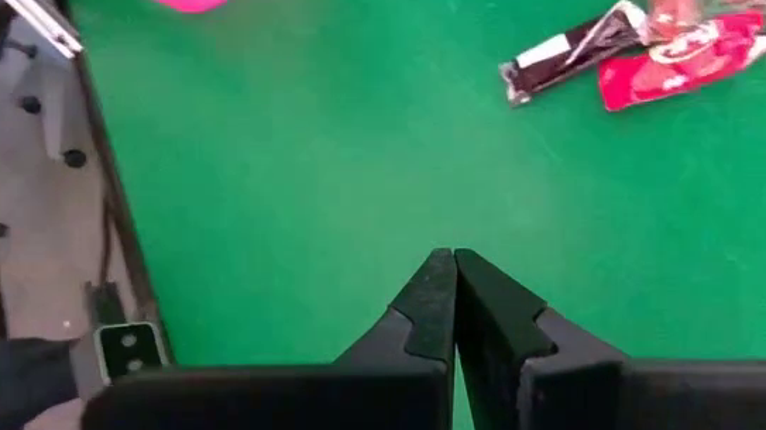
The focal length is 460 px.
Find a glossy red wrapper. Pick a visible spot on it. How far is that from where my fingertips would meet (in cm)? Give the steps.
Where the fingertips would meet: at (461, 267), depth ≈ 10.9 cm
Glossy red wrapper: at (715, 50), depth ≈ 23.1 cm
Forward = object depth − fingertip depth = 23.1 − 10.9 = 12.2 cm
Right of the fingertips ≈ 14.2 cm
Down from the fingertips ≈ -9.0 cm
Total distance = √(forward² + right² + down²) = √(12.2² + 14.2² + (-9.0)²) = 20.8 cm
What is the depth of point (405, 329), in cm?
6.7
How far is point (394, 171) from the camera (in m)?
0.30
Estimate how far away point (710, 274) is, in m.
0.23
